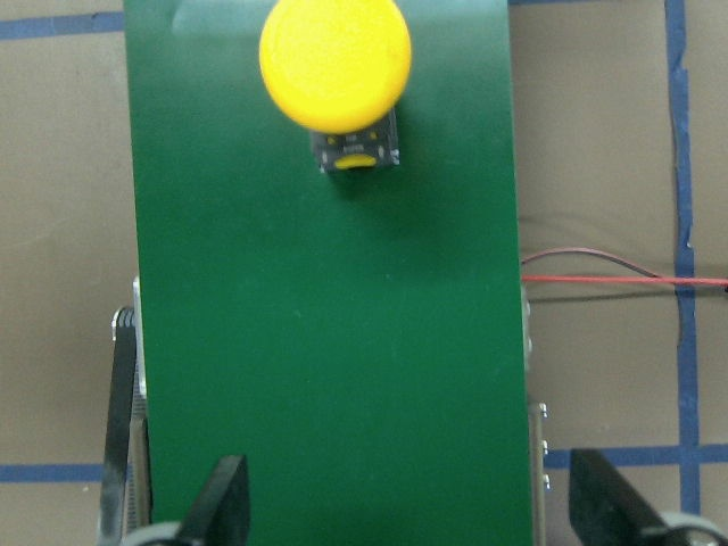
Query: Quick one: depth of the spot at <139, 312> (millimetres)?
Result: approx. 209 millimetres
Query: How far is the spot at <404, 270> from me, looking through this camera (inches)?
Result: approx. 8.0 inches
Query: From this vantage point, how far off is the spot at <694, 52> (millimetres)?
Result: approx. 266 millimetres
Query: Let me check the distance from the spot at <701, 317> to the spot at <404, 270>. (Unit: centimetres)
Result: approx. 17.1 centimetres
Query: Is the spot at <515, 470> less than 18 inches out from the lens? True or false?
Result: true
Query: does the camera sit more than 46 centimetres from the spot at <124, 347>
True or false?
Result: false
